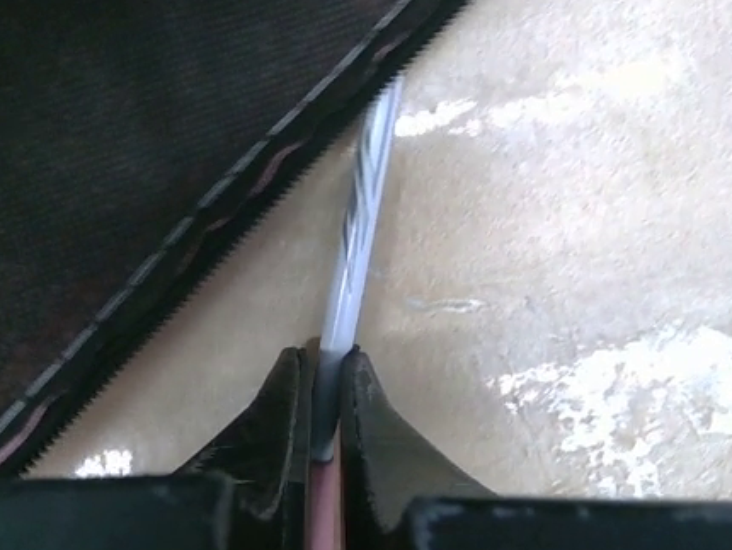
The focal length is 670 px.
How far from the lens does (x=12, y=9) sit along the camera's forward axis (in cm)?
13.0

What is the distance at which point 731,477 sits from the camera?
0.15m

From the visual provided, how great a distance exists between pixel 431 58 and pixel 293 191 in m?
0.04

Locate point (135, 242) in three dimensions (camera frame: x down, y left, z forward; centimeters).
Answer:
(-0.7, 4.8, 13.6)

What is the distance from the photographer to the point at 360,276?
14.8 cm

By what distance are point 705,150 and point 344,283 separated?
81mm

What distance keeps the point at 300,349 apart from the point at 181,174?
0.04 m

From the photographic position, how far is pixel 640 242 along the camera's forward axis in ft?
0.48

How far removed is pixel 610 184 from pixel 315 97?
0.212 feet

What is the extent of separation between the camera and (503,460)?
15.3 centimetres

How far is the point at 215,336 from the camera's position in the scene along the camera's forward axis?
0.496ft

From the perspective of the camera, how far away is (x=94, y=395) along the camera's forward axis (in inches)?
5.93

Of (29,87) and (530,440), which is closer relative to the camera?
(29,87)

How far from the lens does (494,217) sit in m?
0.15

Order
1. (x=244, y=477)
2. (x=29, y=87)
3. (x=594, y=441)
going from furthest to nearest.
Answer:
(x=594, y=441) > (x=29, y=87) > (x=244, y=477)

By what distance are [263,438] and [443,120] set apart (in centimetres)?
8.2

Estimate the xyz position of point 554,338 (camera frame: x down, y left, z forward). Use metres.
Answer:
(0.014, -0.041, 0.149)

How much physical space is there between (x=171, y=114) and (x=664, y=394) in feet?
0.40

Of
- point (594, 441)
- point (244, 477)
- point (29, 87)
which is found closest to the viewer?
point (244, 477)

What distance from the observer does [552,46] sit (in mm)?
141

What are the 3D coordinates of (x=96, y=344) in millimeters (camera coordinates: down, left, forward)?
(15, 58, 142)

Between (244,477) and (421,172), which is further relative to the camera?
(421,172)

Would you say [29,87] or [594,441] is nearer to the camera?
[29,87]
